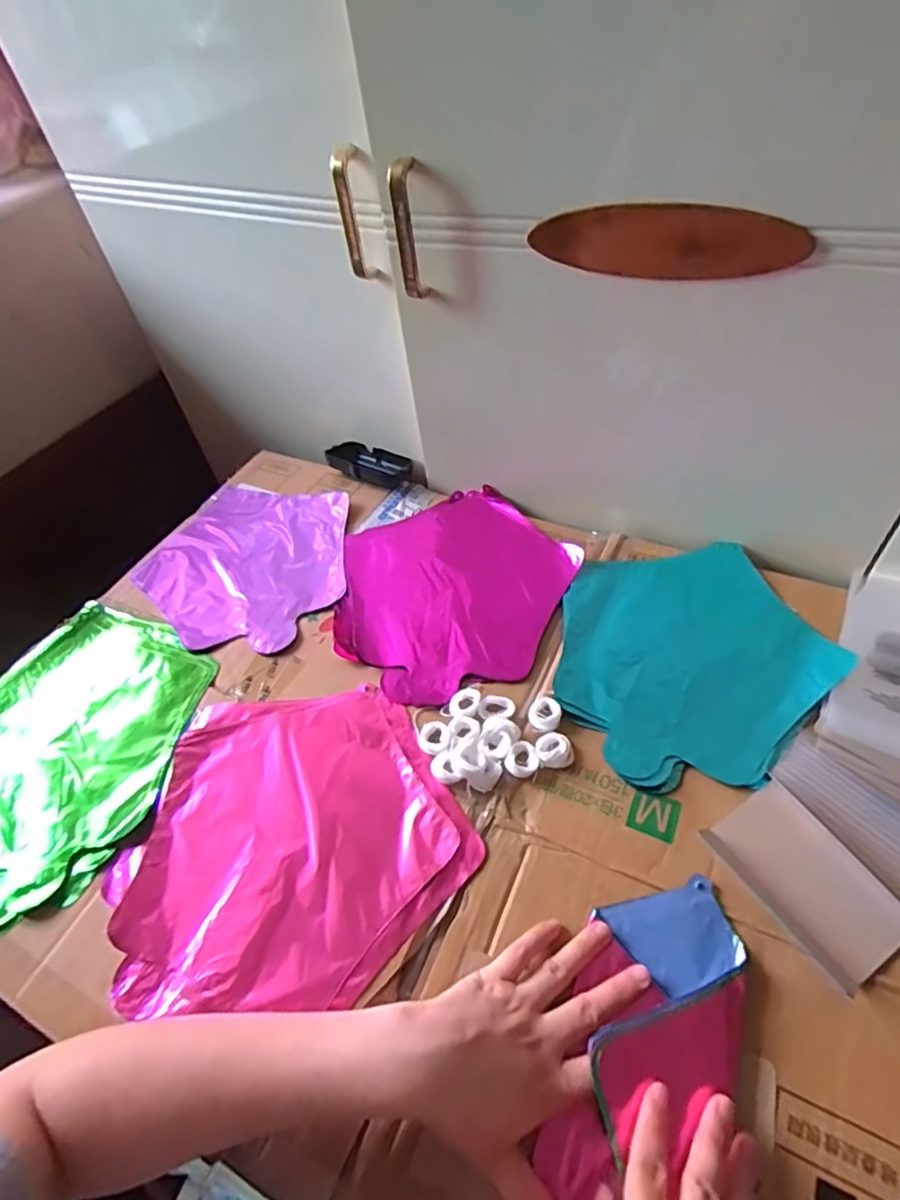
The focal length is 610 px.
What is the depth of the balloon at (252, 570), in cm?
65.4
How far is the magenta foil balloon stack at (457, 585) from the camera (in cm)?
60.2
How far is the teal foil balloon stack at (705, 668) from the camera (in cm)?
52.5
